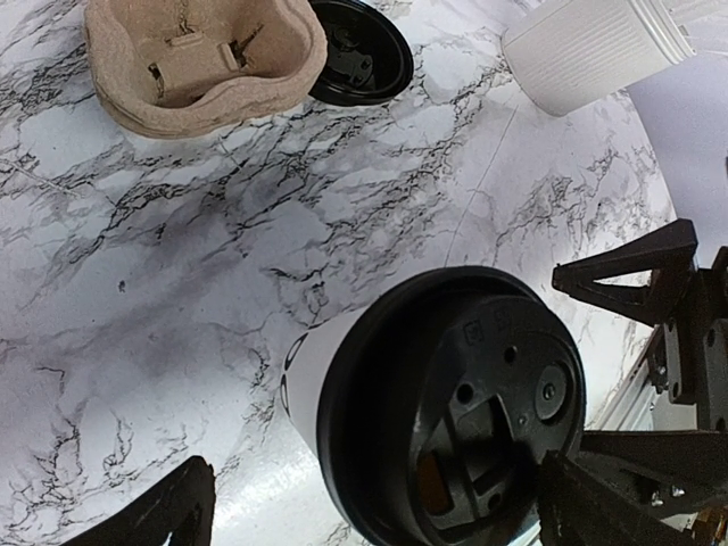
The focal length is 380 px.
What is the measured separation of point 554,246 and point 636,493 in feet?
0.694

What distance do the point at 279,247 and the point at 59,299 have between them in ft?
0.376

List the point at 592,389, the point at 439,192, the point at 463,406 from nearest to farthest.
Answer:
the point at 463,406
the point at 439,192
the point at 592,389

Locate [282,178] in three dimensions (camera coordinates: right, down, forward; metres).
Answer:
(-0.047, -0.055, 0.196)

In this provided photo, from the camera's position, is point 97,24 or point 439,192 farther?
point 439,192

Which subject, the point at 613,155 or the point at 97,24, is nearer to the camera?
the point at 97,24

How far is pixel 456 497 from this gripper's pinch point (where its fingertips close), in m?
0.024

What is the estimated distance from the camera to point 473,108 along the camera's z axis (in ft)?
0.884

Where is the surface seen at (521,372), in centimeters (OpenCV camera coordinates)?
(3.9, 2.4, 9.2)

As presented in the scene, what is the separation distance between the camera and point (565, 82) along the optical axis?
276mm

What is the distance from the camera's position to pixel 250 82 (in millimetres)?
138

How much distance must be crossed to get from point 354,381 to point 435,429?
0.85 inches

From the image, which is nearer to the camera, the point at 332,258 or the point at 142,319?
the point at 142,319

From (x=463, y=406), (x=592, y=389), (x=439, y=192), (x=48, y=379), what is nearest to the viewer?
(x=463, y=406)

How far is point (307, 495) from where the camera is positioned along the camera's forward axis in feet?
0.595

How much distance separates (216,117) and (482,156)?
19.9 centimetres

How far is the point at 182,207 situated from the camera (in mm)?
171

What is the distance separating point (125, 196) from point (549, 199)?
30.6 cm

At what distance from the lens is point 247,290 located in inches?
7.14

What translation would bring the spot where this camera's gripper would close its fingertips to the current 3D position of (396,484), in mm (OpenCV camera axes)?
(4, -10, -18)

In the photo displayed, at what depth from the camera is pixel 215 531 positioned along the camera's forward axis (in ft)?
0.514

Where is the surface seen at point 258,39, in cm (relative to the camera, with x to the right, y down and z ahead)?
(-5.6, -12.1, 16.2)

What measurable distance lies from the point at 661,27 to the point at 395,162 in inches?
9.10

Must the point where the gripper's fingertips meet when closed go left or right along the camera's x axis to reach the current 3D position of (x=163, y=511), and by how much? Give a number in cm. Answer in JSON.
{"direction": "left", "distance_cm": 4.7}

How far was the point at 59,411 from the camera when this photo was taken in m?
0.132

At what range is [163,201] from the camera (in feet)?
0.545

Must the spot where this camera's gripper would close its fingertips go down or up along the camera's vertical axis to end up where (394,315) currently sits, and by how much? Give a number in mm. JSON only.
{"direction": "up", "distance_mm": 45}
